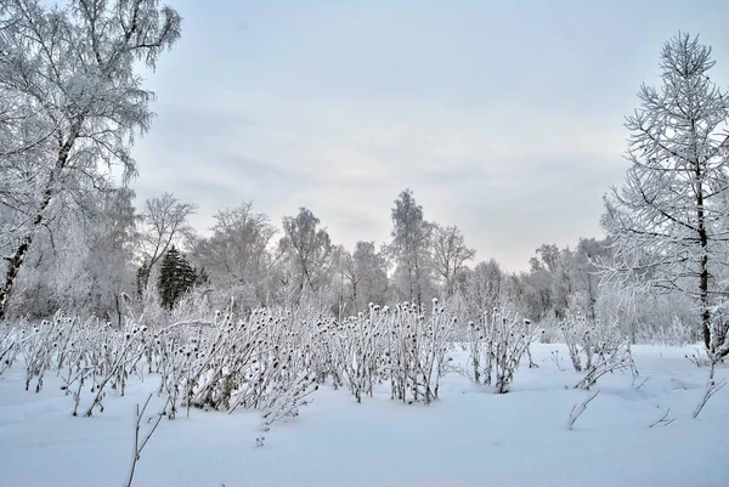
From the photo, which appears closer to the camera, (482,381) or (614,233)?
(482,381)

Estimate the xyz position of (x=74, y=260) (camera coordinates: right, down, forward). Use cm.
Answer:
(-843, 50, 1083)

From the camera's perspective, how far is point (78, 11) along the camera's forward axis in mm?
10250

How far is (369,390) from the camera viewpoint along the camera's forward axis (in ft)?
13.5

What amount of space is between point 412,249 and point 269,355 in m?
23.1

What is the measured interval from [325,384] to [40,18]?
11.1 m

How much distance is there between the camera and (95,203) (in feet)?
32.5

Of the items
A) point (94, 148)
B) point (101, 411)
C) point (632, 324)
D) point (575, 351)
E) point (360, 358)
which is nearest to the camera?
point (101, 411)

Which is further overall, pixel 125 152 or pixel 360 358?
pixel 125 152

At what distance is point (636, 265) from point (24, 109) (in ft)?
31.3

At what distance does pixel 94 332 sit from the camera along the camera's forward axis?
6348mm

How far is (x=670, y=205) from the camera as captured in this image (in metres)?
6.77

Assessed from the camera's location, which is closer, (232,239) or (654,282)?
(654,282)

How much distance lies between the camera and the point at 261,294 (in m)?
28.3

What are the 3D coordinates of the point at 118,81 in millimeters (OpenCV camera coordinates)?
(-7264, -4771, 10984)

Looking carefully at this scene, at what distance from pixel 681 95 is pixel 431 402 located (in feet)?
26.1

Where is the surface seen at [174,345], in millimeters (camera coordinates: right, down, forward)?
(-1783, 957, 3488)

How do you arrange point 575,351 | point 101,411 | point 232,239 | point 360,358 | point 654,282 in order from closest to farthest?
point 101,411 → point 360,358 → point 575,351 → point 654,282 → point 232,239

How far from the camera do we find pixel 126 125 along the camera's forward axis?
1023cm

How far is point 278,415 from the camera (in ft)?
9.51

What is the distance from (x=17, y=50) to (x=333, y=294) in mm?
29273

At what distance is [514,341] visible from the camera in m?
4.47

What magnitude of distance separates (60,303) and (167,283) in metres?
7.50
